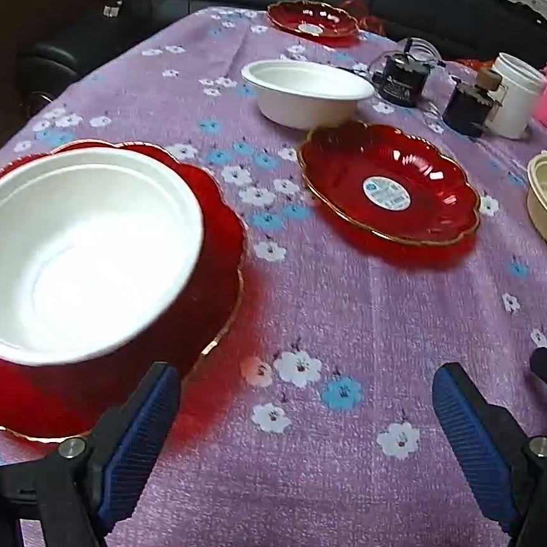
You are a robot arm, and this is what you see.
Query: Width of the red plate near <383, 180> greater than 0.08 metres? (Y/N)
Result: Y.
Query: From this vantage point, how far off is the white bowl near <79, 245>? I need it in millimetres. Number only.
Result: 230
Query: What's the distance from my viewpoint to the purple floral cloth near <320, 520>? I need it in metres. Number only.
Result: 0.162
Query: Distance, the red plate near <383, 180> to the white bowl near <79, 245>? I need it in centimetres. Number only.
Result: 26.4
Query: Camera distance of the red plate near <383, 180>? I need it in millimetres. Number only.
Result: 351
